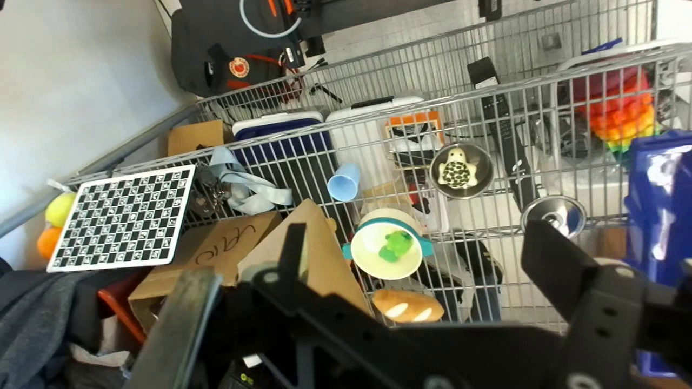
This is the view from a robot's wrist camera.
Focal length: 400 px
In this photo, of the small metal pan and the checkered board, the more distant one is the checkered board.
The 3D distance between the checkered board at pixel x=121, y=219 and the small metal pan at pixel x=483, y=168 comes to 68cm.
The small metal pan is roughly 9cm across.
